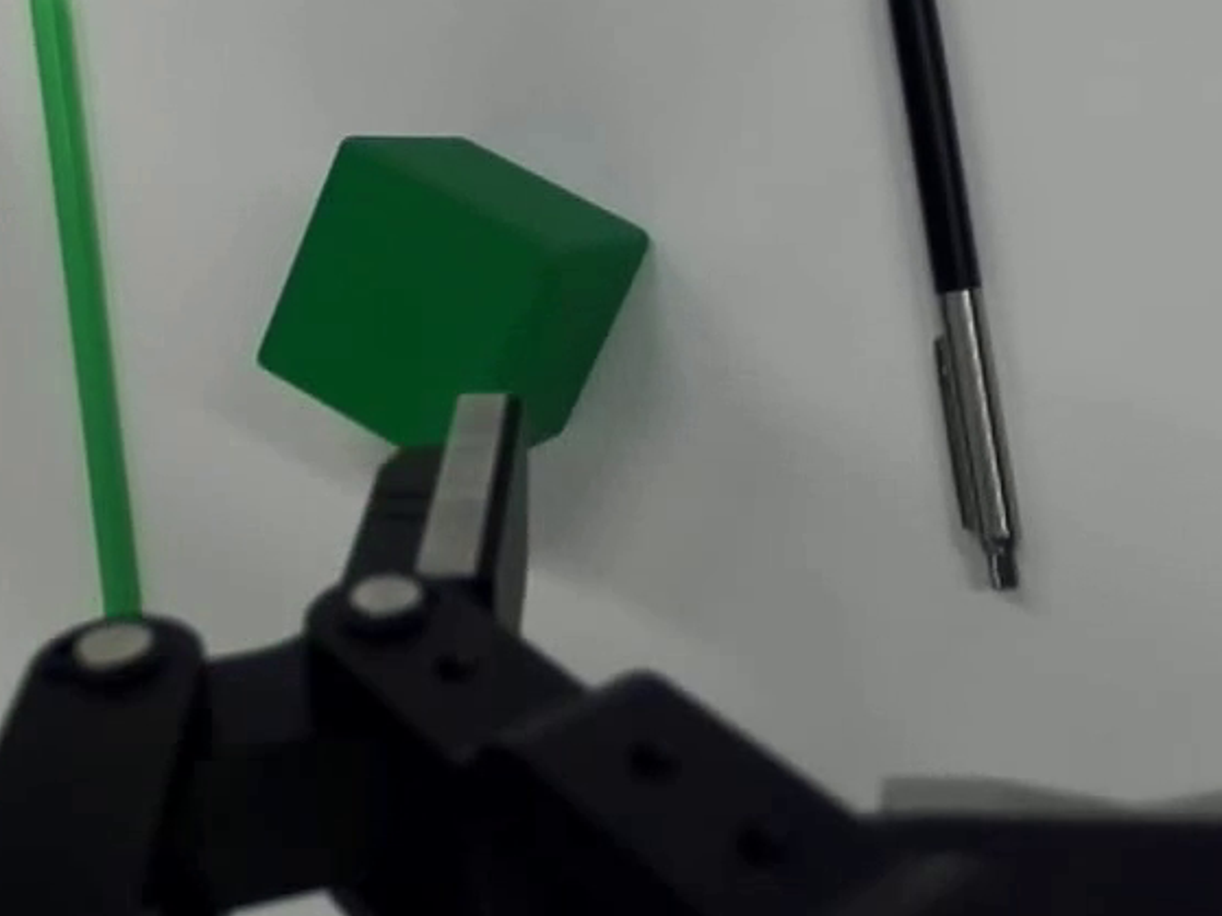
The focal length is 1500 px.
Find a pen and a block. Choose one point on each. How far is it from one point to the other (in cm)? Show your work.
Pen: pixel (932, 110), depth ~ 28.5 cm
Block: pixel (425, 283), depth ~ 27.5 cm
Offset across the image ~ 10.1 cm
Depth offset = 28.5 - 27.5 = 1.0 cm
Straight-line distance = sqrt(offset across the image**2 + depth offset**2) = sqrt(10.1**2 + 1.0**2) = 10.1 cm
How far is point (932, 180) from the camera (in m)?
0.286
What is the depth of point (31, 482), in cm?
37.8
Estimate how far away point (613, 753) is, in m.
0.092
